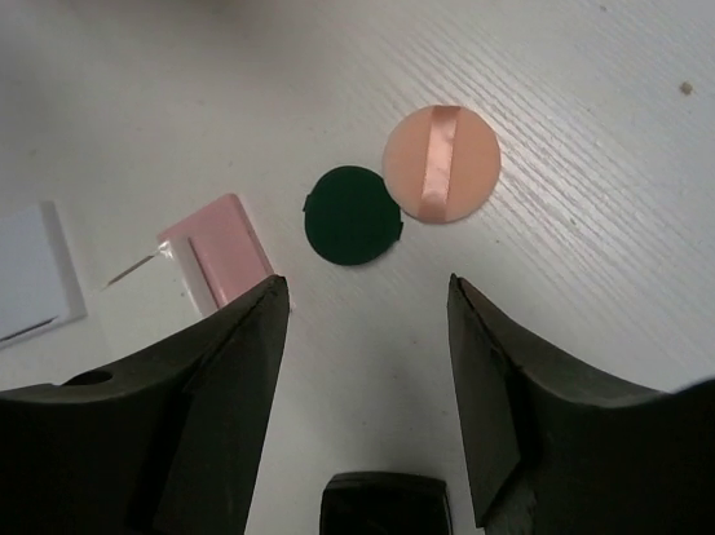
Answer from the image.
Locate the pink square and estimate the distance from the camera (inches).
(220, 248), 11.0 in

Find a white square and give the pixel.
(20, 274)

